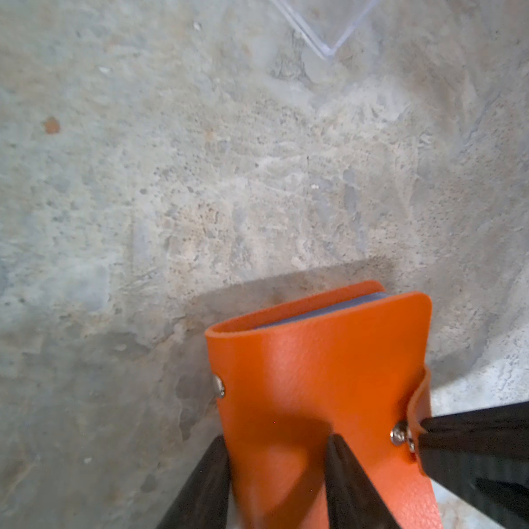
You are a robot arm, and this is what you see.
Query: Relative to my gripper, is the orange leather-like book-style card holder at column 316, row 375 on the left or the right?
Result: right
